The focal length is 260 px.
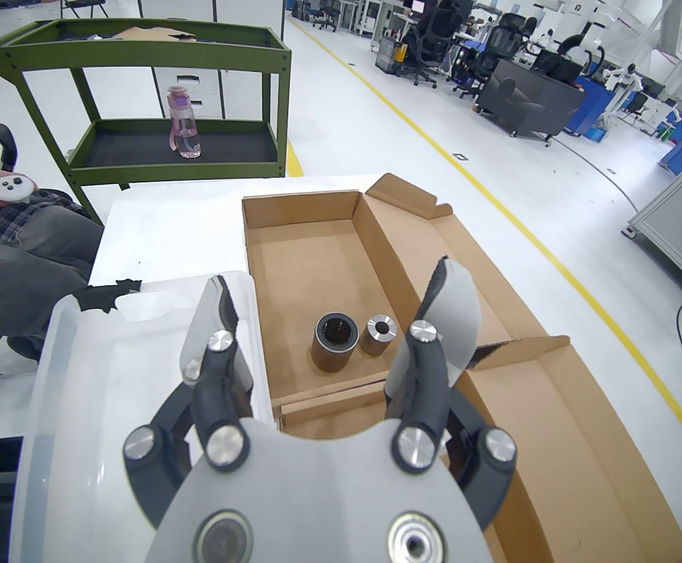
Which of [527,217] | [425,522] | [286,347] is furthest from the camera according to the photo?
[527,217]

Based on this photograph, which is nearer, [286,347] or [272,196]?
[286,347]

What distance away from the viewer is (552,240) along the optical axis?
1660 millimetres

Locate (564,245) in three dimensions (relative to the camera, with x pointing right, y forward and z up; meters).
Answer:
(1.620, 1.658, 0.170)

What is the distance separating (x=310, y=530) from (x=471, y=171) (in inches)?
98.76

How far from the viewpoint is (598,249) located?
1.72m

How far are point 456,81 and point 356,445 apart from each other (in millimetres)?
5168

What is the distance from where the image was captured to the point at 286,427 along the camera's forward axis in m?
0.29

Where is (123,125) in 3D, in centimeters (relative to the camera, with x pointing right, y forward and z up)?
(-79.2, 92.9, 55.5)

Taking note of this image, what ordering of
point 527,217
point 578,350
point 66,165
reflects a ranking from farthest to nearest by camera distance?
point 527,217 → point 578,350 → point 66,165

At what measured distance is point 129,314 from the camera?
0.957 feet

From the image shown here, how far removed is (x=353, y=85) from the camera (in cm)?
301.0

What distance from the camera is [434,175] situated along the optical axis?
1907mm

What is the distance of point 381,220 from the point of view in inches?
16.93

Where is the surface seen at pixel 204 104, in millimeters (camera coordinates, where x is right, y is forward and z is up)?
(-860, 1682, 1122)

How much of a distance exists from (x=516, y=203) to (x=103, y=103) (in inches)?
129.43

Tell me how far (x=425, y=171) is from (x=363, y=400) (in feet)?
6.51

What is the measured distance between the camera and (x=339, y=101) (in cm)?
256.8

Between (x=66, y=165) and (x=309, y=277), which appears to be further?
(x=66, y=165)

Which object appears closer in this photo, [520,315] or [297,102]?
[520,315]

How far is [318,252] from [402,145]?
2083mm

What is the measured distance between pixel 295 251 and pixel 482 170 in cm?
232.2

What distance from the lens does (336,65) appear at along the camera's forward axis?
3.47 metres
